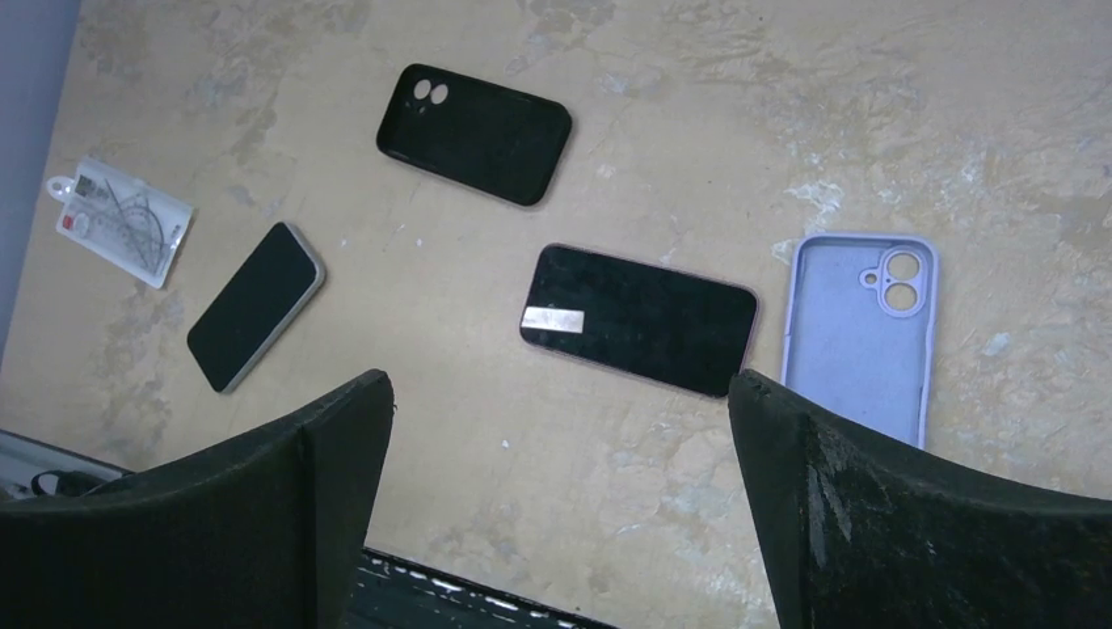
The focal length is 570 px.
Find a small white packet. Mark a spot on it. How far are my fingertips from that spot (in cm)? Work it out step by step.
Where the fingertips would meet: at (560, 382), depth ≈ 15.0 cm
Small white packet: at (123, 220), depth ≈ 53.8 cm
Forward = object depth - fingertip depth = 53.8 - 15.0 = 38.8 cm
Right of the fingertips ≈ -42.2 cm
Down from the fingertips ≈ -11.4 cm
Straight-line distance = √(forward² + right² + down²) = √(38.8² + (-42.2)² + (-11.4)²) = 58.4 cm
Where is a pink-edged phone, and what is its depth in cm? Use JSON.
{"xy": [656, 323], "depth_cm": 35.7}
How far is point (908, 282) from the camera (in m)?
0.320
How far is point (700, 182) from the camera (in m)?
0.366
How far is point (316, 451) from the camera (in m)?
0.104
